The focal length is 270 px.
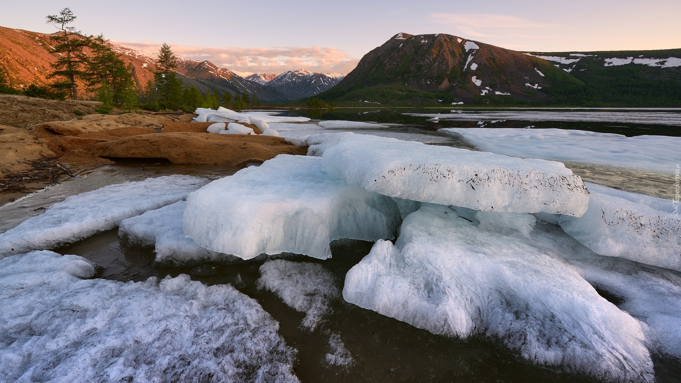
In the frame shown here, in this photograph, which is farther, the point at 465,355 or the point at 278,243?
the point at 278,243

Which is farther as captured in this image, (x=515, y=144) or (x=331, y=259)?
(x=515, y=144)

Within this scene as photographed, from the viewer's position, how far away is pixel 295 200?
3223mm

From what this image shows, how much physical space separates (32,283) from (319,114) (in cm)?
4916

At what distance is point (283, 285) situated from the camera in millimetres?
2939

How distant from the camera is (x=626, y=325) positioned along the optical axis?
2.13 m

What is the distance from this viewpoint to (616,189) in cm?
503

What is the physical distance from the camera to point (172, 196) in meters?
4.96

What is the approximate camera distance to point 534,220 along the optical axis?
3.58 metres

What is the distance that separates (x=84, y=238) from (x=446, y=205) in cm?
509

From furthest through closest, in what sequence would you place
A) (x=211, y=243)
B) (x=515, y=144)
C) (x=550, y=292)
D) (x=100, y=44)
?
(x=100, y=44), (x=515, y=144), (x=211, y=243), (x=550, y=292)

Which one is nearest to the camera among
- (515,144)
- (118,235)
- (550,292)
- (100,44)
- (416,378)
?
(416,378)

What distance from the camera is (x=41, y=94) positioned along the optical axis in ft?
70.1

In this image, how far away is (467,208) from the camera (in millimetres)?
3762

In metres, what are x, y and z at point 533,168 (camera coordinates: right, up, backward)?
(2.20, 0.27, -3.05)

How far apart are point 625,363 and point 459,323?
115 centimetres

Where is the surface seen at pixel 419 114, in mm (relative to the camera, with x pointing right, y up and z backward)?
(13235, 12900, -44844)

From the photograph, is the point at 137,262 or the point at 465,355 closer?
the point at 465,355

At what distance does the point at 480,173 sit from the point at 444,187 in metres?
0.43

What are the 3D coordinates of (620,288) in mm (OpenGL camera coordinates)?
(2839, -987, -2715)

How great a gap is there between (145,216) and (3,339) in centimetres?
209

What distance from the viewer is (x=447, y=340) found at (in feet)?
7.52

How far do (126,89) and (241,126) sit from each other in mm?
19732
